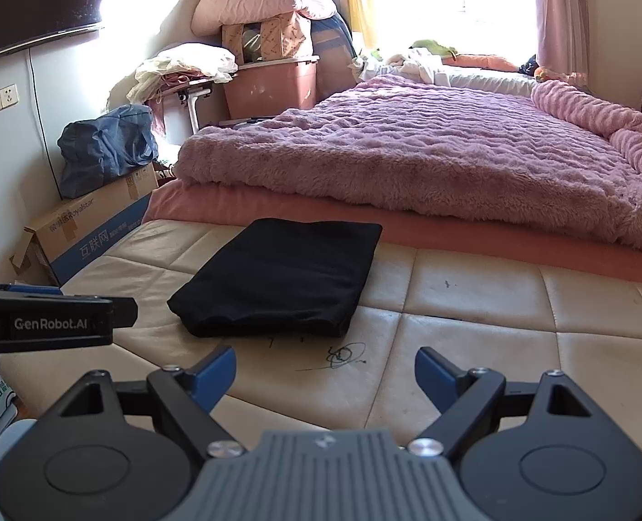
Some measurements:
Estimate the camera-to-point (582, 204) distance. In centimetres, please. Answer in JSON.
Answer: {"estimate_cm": 45.9}
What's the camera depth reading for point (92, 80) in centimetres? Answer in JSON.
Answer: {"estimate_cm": 114.3}
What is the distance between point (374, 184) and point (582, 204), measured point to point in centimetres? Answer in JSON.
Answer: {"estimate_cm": 38.6}
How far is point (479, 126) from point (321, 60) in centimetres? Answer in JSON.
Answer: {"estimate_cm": 149.3}
